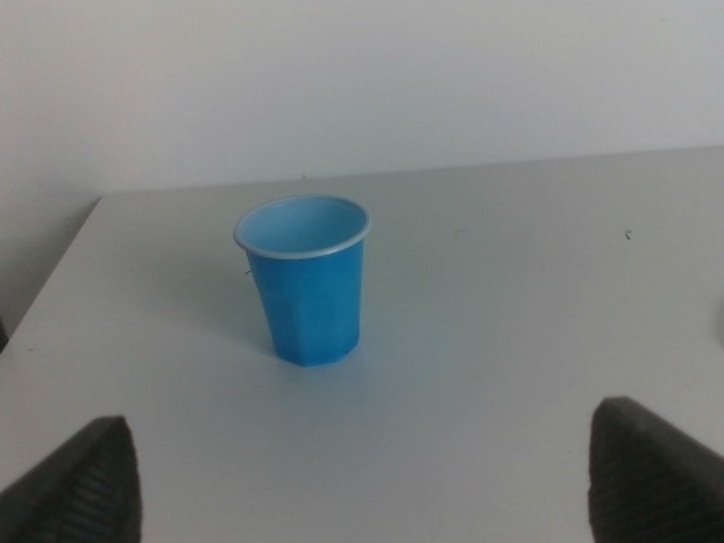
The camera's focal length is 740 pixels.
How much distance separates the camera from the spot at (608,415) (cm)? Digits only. 11.1
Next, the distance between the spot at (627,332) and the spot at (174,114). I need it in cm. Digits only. 41.2
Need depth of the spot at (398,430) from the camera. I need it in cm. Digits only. 37.5
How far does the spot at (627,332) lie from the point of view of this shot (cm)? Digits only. 43.7
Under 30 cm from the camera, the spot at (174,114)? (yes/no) no
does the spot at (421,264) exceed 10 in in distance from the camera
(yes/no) yes
